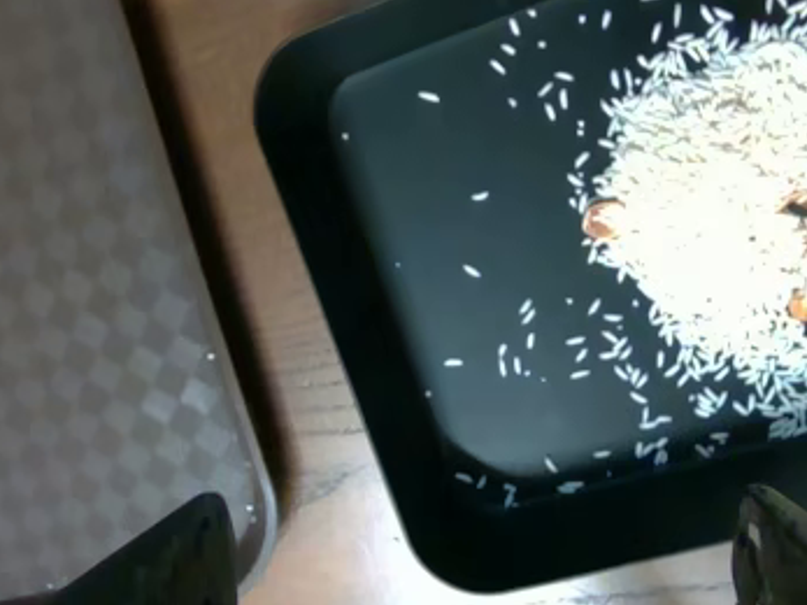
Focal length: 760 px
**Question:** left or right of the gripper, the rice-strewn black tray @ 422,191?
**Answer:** Left

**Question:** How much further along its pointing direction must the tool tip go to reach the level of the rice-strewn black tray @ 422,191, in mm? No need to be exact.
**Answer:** 180 mm

